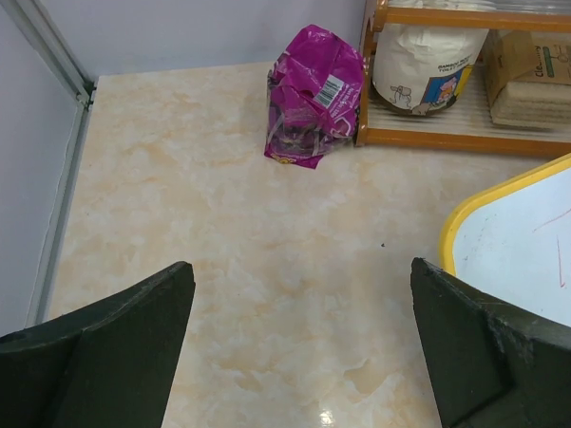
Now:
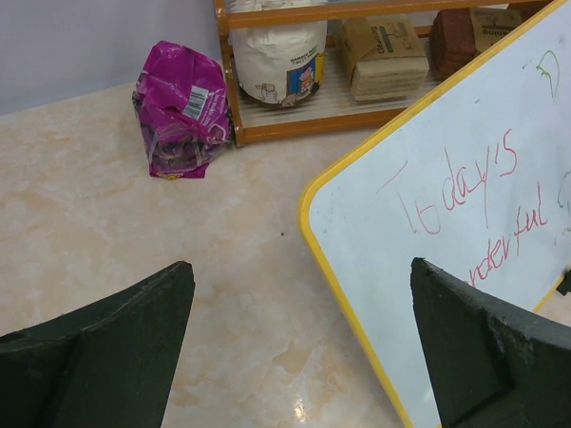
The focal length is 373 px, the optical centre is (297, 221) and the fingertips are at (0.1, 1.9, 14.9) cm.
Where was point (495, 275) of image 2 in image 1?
out of view
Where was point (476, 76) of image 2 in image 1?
out of view
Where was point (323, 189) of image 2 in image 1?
[479, 211]
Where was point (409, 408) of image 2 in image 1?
out of view
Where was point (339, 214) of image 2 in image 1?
[486, 244]
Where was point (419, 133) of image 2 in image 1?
out of view
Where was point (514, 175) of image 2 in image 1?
out of view
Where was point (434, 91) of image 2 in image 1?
out of view
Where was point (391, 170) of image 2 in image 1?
[558, 208]
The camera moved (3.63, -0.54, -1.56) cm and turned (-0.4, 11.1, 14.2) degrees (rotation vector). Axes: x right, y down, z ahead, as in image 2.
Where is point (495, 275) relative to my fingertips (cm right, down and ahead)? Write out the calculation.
In image 1: out of view, so can't triangulate
Estimated depth ~ 33.8 cm
Right of the camera ~ 18.2 cm
Down from the camera ~ 5.0 cm
Offset = (right, down, depth) - fingertips = (18.2, 5.0, 33.8) - (0.1, 1.9, 14.9) = (18.1, 3.1, 18.9) cm
Would closing now pinch that exact spot? no
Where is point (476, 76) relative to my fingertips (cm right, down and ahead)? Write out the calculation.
In image 1: out of view, so can't triangulate
Estimated depth ~ 27.2 cm
Right of the camera ~ 13.2 cm
Down from the camera ~ -10.8 cm
Offset = (right, down, depth) - fingertips = (13.2, -10.8, 27.2) - (0.1, 1.9, 14.9) = (13.1, -12.7, 12.3) cm
Would closing now pinch that exact spot? no
